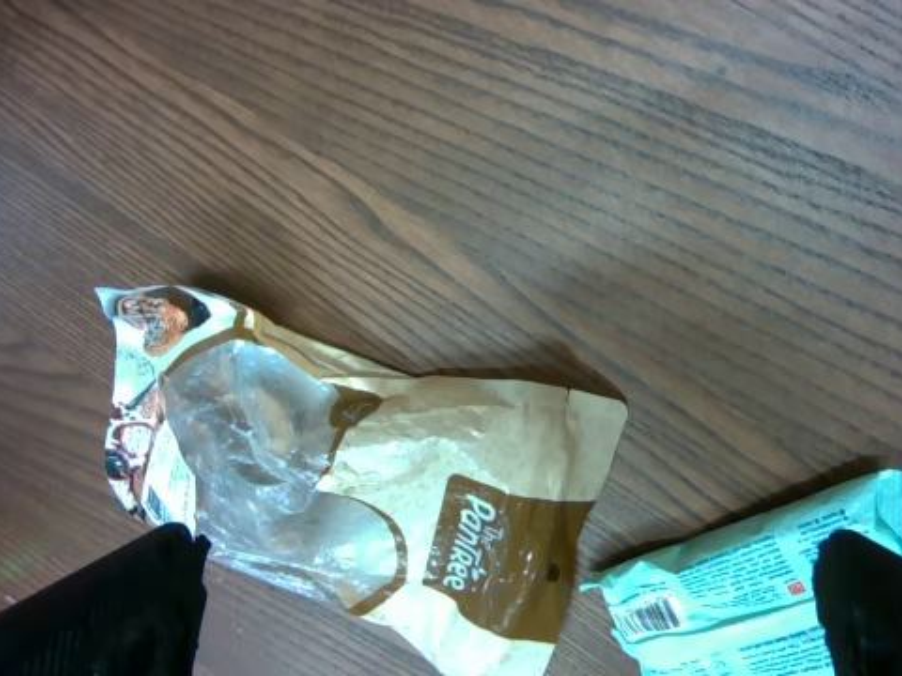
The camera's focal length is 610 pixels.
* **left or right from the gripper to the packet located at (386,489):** left
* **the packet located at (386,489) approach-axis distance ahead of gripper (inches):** 5
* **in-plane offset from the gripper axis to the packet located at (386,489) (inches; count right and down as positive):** (-2, 3)
